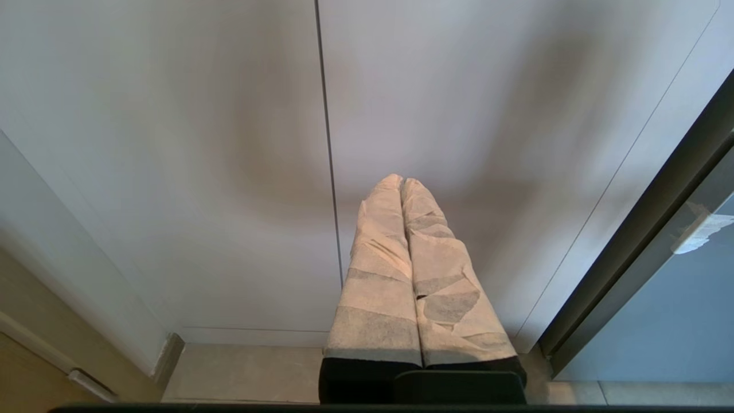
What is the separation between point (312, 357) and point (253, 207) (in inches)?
22.27

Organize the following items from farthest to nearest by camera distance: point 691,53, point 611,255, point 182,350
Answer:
1. point 182,350
2. point 611,255
3. point 691,53

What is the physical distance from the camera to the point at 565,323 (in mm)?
919

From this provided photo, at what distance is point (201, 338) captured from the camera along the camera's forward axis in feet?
3.313

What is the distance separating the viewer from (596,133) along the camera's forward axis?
1.755ft

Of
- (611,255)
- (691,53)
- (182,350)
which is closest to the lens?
(691,53)

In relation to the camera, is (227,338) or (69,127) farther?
(227,338)

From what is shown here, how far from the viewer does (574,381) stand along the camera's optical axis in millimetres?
1012

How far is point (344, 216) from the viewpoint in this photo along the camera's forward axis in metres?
0.662

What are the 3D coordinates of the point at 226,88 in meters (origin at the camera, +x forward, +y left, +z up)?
(0.484, 0.182, 0.159)

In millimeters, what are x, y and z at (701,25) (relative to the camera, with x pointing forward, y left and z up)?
(429, -390, 215)

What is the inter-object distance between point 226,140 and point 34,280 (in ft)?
1.204

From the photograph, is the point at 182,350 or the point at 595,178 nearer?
the point at 595,178

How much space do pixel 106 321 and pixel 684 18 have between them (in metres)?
1.029

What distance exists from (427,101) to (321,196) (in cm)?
23.5

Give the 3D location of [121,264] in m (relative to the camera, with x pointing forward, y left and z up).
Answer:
(0.750, 0.494, -0.107)

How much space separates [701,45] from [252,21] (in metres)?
0.536

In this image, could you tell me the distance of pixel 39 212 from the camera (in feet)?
1.880

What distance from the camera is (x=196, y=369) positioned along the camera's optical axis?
101.4 centimetres

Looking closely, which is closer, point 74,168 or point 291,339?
point 74,168

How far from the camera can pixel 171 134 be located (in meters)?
0.531

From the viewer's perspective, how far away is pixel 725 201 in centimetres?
51.2

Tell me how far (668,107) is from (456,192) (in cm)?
31.0
